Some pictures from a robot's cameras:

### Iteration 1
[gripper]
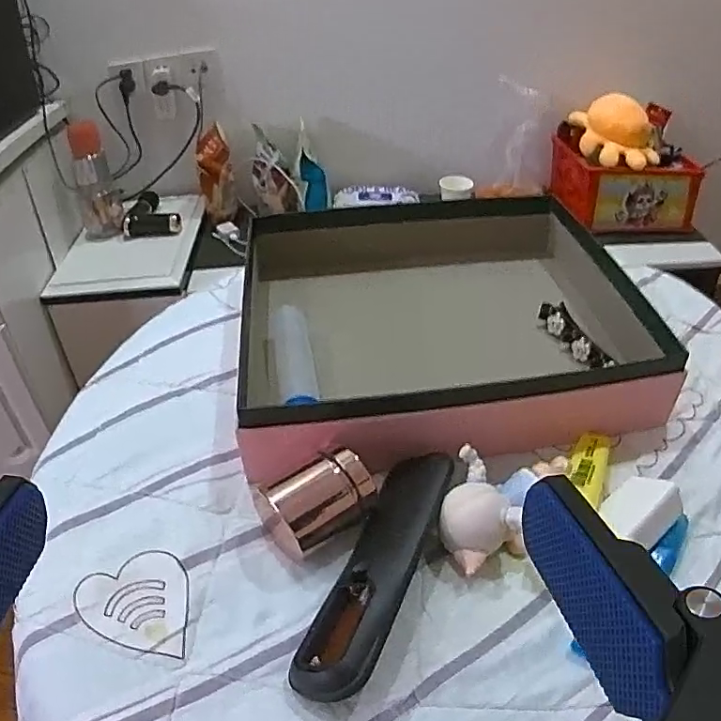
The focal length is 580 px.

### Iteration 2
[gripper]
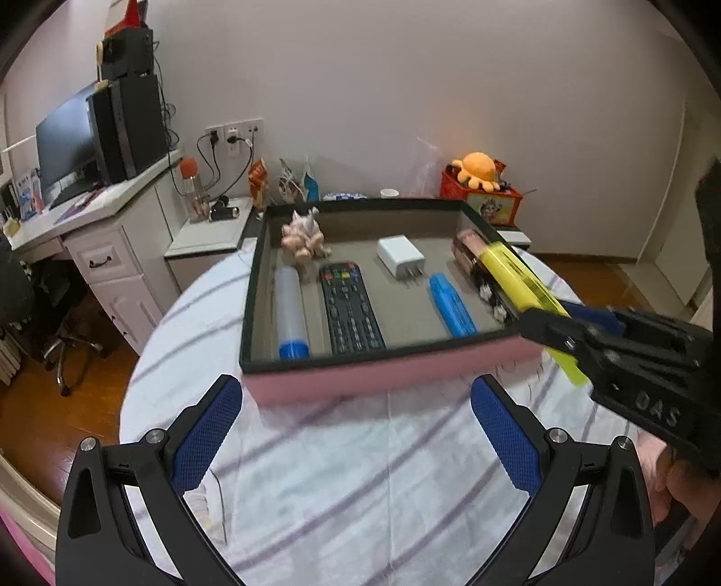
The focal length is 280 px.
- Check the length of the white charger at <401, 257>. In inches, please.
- Approximately 2.5 inches
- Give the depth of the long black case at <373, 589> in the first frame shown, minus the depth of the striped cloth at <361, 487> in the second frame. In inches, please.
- 3.1 inches
